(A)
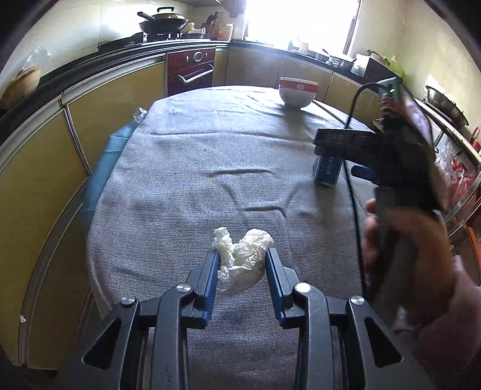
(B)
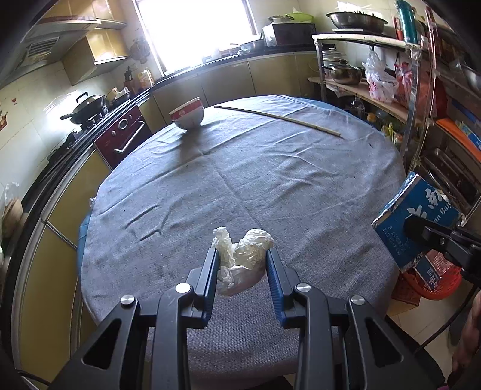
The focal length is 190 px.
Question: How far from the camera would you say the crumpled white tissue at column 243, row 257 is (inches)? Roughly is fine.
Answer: 4

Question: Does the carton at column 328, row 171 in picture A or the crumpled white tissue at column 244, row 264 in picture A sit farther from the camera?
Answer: carton

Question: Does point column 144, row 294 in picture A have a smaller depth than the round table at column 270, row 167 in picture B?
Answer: Yes

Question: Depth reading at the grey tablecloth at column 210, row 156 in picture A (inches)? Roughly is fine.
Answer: 11

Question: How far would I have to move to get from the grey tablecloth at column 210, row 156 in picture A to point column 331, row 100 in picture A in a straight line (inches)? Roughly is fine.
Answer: 58

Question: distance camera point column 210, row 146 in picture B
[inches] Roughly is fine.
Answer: 18

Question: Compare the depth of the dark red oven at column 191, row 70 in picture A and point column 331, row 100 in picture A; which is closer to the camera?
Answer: dark red oven at column 191, row 70 in picture A

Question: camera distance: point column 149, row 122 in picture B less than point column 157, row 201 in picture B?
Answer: No

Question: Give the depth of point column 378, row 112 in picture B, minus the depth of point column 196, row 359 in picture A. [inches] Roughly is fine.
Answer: 22

